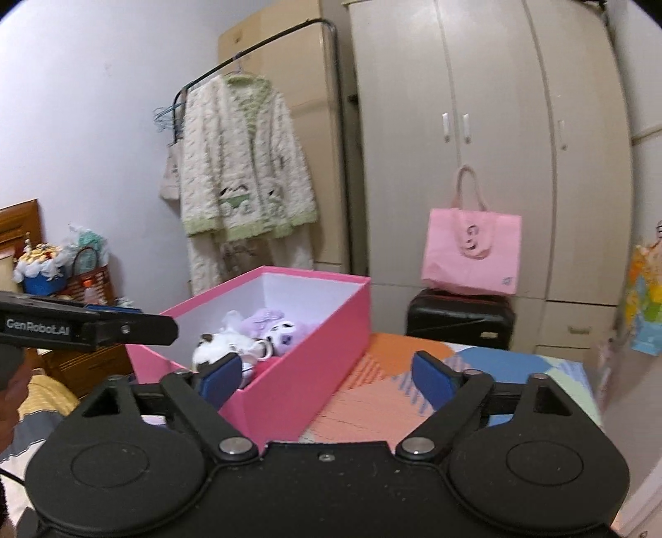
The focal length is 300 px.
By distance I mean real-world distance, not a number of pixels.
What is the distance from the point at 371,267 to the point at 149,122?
1.319m

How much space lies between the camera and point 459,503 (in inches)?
1.57

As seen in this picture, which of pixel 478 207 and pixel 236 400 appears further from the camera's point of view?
pixel 478 207

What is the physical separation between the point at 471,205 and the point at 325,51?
0.930 metres

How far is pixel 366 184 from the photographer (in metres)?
1.110

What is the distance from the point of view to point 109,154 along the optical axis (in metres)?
1.086

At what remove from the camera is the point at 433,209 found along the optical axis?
1028 millimetres

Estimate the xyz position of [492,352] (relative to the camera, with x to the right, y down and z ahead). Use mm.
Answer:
(260, 100, 427)

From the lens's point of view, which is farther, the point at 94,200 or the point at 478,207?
the point at 94,200

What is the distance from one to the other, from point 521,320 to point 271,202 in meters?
1.067

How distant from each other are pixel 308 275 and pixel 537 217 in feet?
2.842

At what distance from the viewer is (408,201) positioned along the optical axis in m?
1.060

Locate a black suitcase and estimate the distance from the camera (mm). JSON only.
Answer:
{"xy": [459, 319], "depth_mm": 884}

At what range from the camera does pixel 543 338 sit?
3.181ft

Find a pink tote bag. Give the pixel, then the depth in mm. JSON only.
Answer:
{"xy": [471, 257], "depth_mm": 900}

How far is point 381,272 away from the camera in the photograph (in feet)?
3.926

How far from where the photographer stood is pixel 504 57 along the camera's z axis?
708 mm

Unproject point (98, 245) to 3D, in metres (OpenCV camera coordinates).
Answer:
(-1.000, -0.188, 1.073)

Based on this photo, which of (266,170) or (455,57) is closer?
(455,57)
